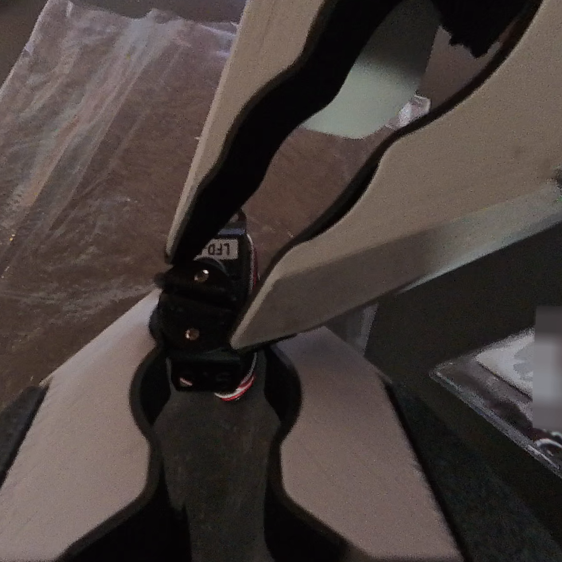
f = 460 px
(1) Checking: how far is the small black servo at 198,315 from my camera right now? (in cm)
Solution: 10.4 centimetres
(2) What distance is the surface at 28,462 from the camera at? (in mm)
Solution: 69 millimetres
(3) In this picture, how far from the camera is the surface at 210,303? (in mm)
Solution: 105 millimetres
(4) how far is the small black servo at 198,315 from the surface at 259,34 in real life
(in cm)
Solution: 5.7 centimetres
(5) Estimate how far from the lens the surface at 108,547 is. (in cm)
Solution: 5.9 centimetres
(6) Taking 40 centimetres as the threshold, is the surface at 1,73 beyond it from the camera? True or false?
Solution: false
